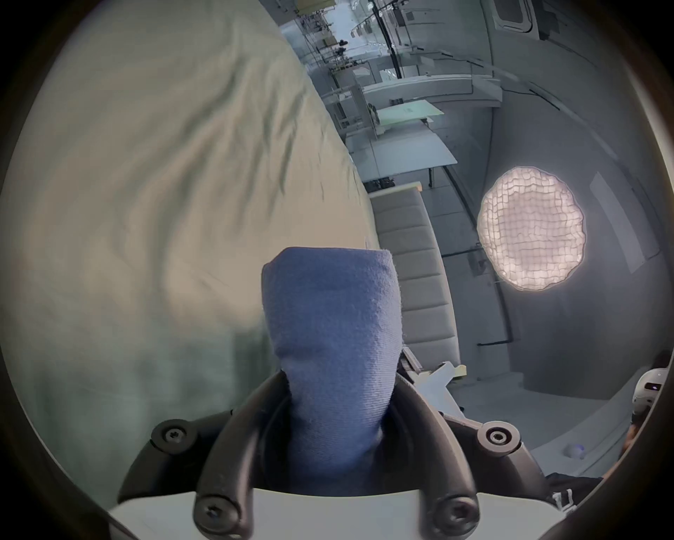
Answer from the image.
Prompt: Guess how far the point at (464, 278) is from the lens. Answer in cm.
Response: 579.4cm

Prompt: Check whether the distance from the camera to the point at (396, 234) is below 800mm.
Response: no

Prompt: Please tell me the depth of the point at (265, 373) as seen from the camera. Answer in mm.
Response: 191mm

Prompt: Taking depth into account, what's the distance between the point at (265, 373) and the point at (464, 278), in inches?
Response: 277.9in

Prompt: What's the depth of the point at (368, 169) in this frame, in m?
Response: 2.887m

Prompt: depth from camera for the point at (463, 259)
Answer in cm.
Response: 592.3cm

